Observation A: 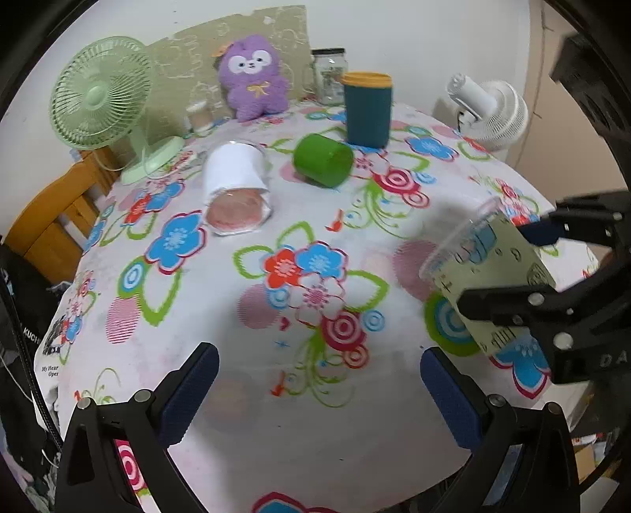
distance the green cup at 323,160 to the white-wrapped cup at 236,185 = 9.0 cm.
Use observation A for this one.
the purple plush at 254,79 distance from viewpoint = 36.8 cm.
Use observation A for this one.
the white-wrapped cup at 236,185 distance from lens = 18.0 cm.
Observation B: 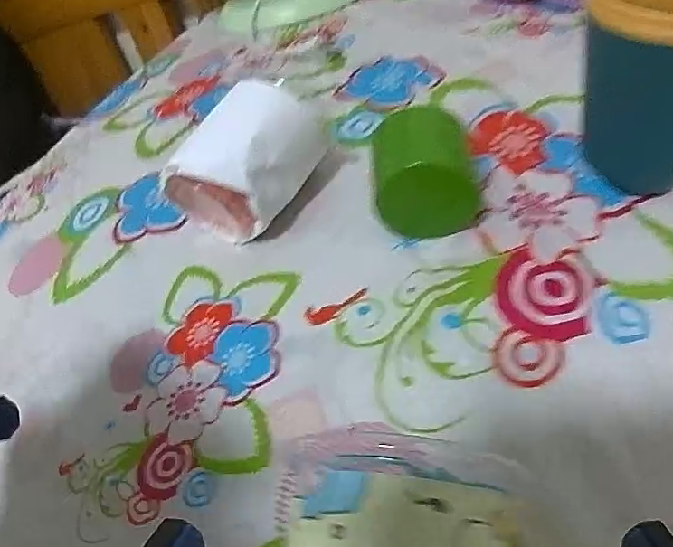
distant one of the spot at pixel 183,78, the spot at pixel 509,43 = The spot at pixel 183,78.
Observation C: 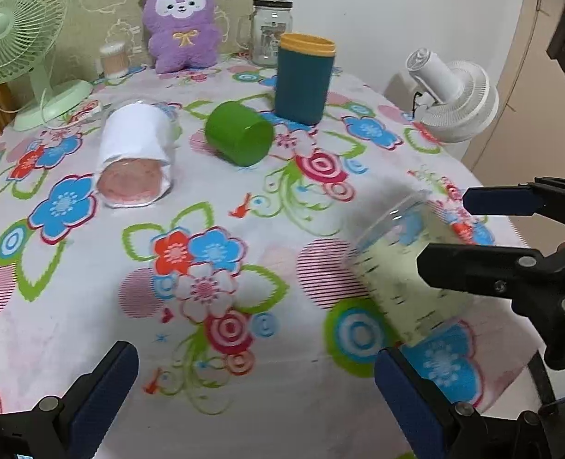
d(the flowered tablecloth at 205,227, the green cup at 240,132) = 8.7 cm.
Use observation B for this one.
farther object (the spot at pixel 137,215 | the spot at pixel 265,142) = The spot at pixel 137,215.
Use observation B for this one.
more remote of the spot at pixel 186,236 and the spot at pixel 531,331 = The spot at pixel 186,236.
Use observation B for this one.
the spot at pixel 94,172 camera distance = 42.6 cm.
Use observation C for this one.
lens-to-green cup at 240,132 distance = 23.2 cm.
